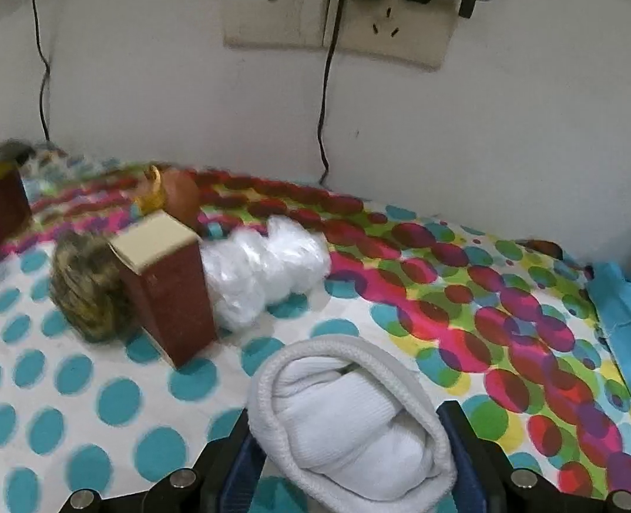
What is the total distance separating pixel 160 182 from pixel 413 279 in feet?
0.501

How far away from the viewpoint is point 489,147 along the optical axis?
0.237 meters

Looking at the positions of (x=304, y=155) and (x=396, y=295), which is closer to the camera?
(x=396, y=295)

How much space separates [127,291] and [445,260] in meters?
0.191

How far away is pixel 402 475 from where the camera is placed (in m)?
0.085

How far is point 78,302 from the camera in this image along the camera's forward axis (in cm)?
13.9

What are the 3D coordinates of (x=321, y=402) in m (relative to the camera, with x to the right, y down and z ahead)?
(0.001, 0.039, 0.091)

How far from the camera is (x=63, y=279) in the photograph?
13.7 cm

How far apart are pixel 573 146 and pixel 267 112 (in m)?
0.239

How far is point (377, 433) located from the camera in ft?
0.293

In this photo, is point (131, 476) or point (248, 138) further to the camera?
point (248, 138)

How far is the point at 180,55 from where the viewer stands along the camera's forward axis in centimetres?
27.3

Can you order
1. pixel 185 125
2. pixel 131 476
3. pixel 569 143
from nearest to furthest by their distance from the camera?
pixel 131 476
pixel 569 143
pixel 185 125

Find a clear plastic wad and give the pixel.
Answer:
(267, 269)

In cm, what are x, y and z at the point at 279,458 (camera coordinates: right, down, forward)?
(-1.0, 5.2, 8.4)

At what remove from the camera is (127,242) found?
0.128 meters

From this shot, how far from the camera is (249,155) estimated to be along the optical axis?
0.311m

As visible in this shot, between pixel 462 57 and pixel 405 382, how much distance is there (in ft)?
0.731
